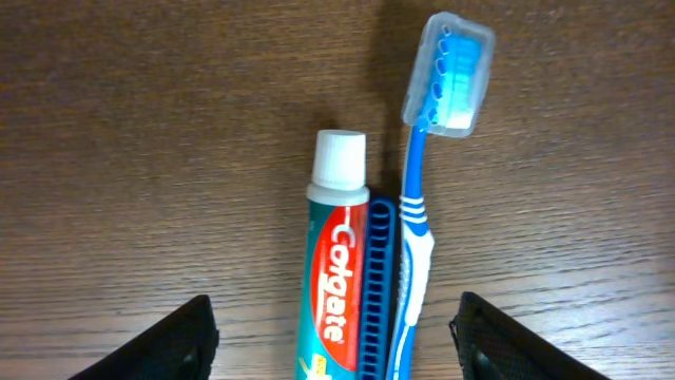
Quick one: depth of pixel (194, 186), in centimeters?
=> about 13.5 cm
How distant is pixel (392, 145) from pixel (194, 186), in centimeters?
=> about 7.9 cm
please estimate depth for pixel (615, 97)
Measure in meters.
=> about 0.123 m
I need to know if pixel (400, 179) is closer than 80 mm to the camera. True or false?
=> false
